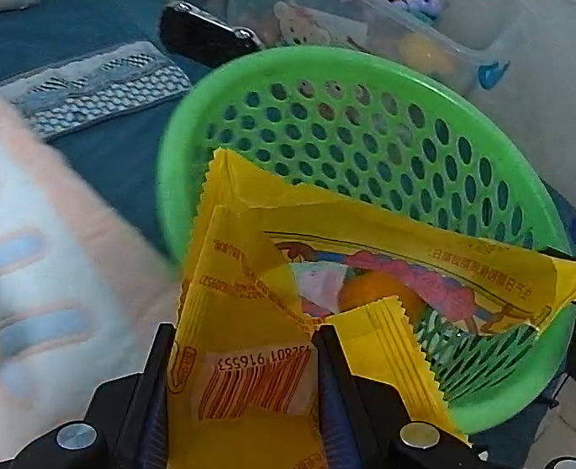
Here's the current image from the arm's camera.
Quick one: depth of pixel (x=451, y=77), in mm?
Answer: 649 millimeters
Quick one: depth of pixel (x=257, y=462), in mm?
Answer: 110 millimeters
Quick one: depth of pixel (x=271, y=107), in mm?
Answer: 360 millimeters
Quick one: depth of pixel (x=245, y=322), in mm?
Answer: 105 millimeters
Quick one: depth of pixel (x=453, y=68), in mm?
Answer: 623 millimeters
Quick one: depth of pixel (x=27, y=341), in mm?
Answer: 199 millimeters
